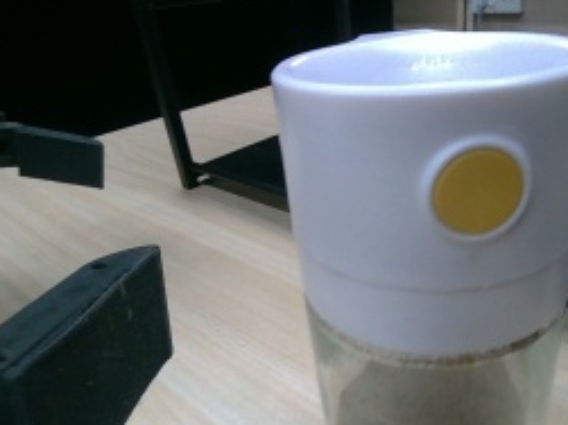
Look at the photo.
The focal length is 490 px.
measured depth of pixel column 530, row 148:
7cm
measured depth of pixel column 39, row 249:
34cm
measured depth of pixel column 5, row 414:
6cm
measured depth of pixel column 250, row 161:
40cm
measured depth of pixel column 551, row 5:
146cm
